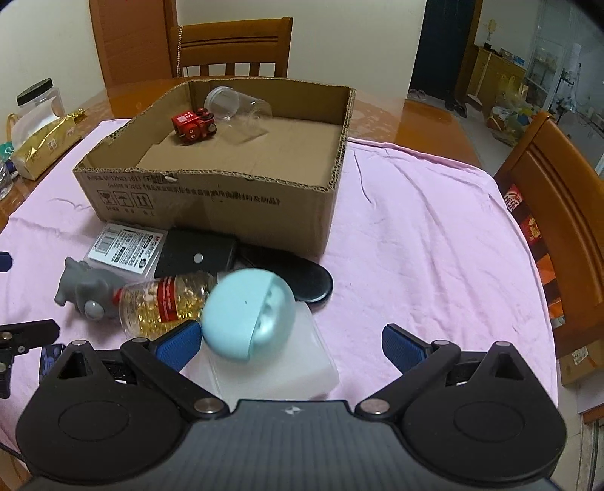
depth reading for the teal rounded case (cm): 13
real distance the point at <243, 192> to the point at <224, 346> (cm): 11
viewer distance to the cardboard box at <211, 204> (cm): 20
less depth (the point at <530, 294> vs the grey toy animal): grey toy animal
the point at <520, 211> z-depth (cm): 37
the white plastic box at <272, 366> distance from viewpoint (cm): 15
